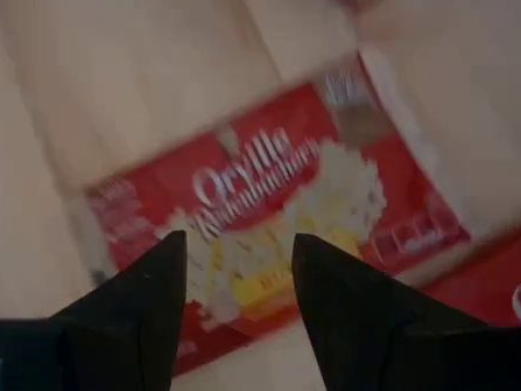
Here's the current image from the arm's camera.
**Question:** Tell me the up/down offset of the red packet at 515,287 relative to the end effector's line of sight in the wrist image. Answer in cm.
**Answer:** down by 4.5

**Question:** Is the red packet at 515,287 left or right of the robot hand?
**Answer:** right

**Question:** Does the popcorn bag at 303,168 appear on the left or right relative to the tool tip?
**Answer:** right

